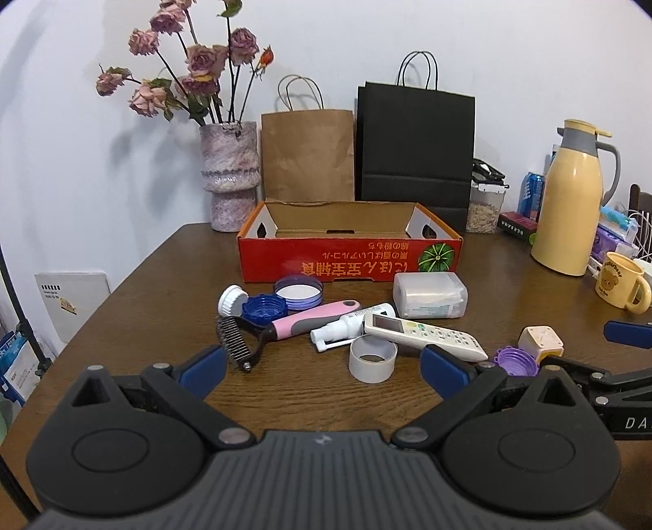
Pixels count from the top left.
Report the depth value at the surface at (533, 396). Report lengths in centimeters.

6.7cm

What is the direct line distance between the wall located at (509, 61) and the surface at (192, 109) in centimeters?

82.9cm

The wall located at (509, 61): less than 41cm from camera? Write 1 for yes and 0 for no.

0

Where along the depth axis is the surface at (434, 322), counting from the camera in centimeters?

35.8cm

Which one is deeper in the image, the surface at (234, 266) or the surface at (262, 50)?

The surface at (262, 50)

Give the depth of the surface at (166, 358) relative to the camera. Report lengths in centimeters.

29.4cm

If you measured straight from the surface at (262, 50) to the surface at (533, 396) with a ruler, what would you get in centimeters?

78.8cm

